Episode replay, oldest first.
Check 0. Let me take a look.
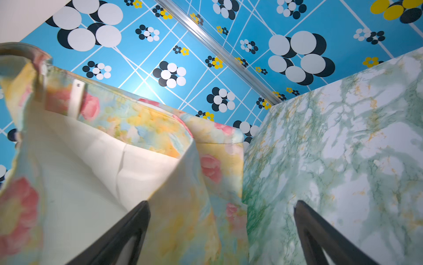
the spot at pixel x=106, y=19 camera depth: 61.0 cm
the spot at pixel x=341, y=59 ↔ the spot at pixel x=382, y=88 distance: 18.0 cm
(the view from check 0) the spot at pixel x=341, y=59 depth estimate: 43.3 cm
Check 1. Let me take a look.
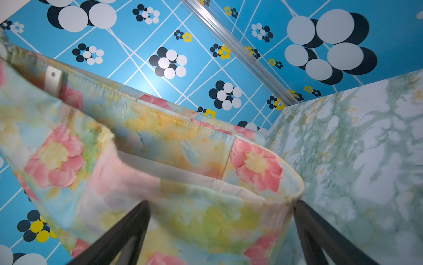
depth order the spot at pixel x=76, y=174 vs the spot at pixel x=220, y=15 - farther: the spot at pixel x=220, y=15
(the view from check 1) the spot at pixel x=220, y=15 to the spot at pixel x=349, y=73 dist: 45.9 cm
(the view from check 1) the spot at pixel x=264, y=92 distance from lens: 64.1 cm
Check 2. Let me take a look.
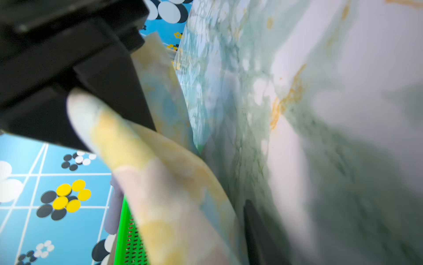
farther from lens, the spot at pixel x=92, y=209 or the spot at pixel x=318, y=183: the spot at pixel x=92, y=209
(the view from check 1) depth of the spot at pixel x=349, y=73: 40.1 cm
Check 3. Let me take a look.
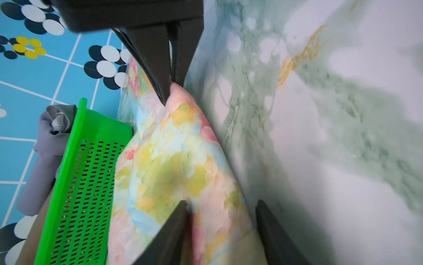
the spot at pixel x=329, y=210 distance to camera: 7.7 cm
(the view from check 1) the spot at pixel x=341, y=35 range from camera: 34.5 cm
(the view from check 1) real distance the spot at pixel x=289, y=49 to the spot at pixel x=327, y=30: 12.0 cm
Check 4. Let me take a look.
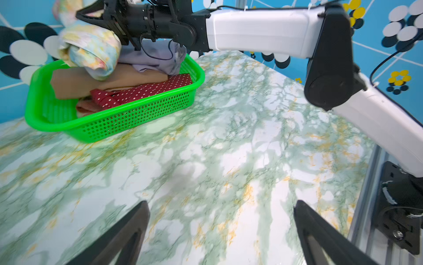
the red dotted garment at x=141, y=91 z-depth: 38.0 cm
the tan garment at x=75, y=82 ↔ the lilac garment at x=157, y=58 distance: 19.1 cm
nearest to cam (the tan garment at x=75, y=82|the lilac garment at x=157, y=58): the tan garment
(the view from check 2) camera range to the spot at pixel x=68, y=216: 45.7 cm
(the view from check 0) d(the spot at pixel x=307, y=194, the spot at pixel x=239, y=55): 57.1 cm
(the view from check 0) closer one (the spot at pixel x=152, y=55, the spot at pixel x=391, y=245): the spot at pixel x=391, y=245
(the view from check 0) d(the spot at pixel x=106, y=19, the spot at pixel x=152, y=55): 22.0 cm
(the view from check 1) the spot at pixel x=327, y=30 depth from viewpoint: 35.6 cm
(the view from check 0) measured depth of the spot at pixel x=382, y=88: 29.4 cm
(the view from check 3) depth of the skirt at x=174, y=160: 10.5 cm
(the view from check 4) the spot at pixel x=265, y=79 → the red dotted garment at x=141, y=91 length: 49.6 cm
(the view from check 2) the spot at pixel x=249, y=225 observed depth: 7.3 cm
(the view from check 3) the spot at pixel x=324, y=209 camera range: 7.8 cm
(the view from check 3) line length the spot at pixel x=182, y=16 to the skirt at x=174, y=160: 8.7 cm
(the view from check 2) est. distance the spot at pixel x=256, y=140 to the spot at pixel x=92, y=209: 62.8 cm
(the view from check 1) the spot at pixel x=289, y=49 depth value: 47.0 cm
